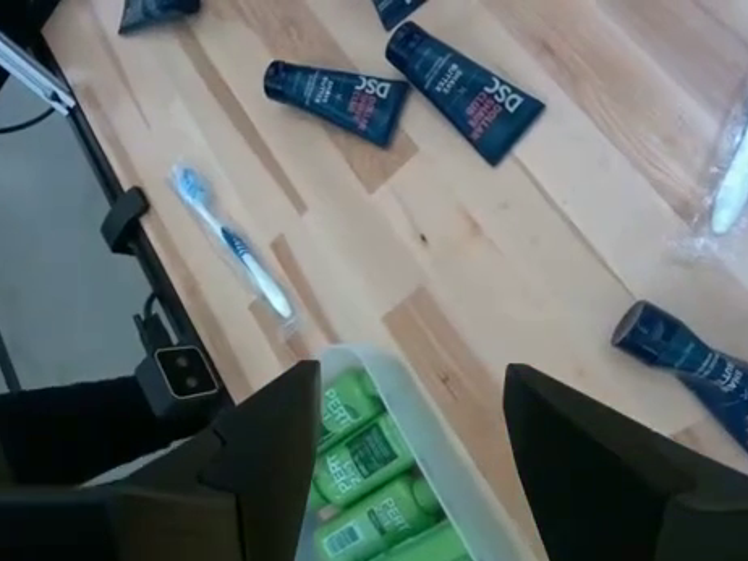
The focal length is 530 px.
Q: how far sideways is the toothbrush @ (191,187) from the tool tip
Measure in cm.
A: Roughly 15.2 centimetres to the left.
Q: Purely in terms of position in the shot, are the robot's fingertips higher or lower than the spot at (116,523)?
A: In the shot, the robot's fingertips appear higher than the spot at (116,523).
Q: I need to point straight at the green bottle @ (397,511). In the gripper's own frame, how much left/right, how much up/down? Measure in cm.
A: It's 1.0 centimetres to the right and 18.2 centimetres down.
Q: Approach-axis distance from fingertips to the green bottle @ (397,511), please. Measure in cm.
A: Approximately 16.0 centimetres.
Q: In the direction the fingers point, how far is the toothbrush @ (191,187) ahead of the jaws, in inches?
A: 13.4 inches forward.
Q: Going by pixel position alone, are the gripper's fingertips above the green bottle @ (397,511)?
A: Yes.
